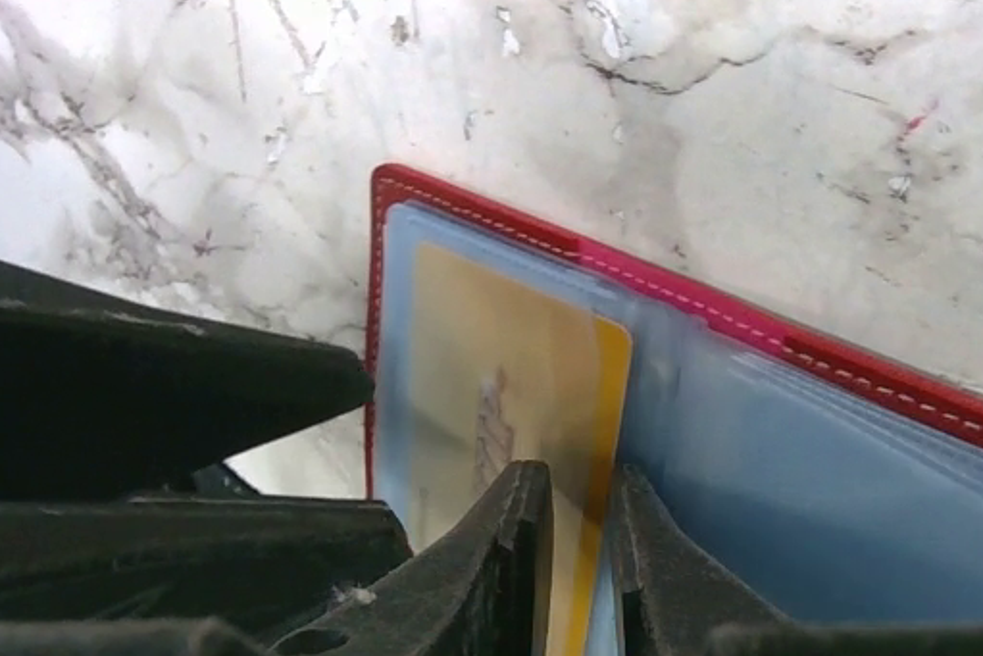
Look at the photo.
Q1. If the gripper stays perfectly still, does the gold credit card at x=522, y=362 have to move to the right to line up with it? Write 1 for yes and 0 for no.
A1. 1

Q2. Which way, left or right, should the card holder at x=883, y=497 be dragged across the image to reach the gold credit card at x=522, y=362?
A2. left

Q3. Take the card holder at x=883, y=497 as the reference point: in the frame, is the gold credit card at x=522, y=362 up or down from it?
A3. up

